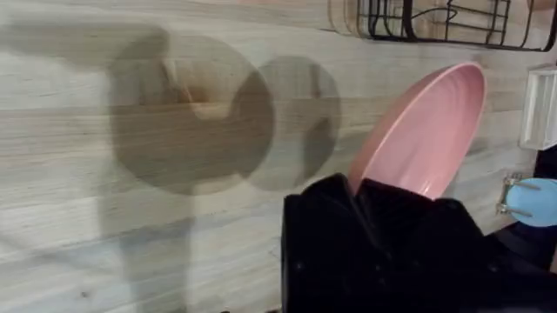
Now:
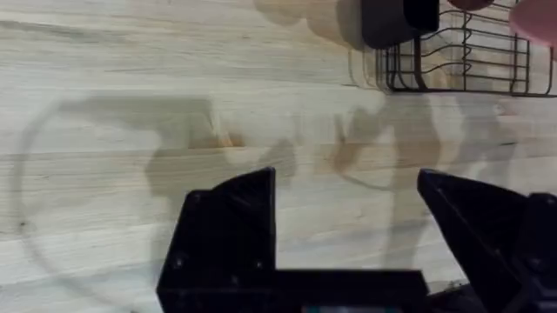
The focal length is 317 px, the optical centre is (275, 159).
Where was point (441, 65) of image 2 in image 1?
[426, 11]
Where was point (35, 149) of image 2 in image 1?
out of view
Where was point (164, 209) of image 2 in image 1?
[112, 179]
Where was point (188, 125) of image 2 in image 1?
[135, 76]
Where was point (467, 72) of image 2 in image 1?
[451, 20]
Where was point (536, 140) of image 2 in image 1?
[503, 94]
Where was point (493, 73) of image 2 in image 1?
[473, 22]
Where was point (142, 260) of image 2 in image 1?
[89, 237]
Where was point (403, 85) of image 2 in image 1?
[386, 32]
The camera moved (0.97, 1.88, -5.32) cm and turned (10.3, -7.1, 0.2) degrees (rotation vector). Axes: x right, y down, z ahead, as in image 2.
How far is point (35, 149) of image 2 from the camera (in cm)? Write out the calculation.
In image 1: out of view, so can't triangulate
Depth: about 34.0 cm
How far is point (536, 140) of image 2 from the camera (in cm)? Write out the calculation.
In image 1: (503, 94)
Lens distortion: small
Without the rotation = (503, 94) rotated by (-10.3, 7.1, -0.2) degrees = (562, 147)
Shift in x = 562 - 536 = 26 px
Pixels from centre = 562 - 275 = 287 px
Depth = (focal length * move right - pixels from centre * move ahead) / shift = (317 * 0.97 - 287 * (-5.32)) / 26 = (307.49 - (-1526.84)) / 26 = 1834.33 / 26 = 70.6 cm
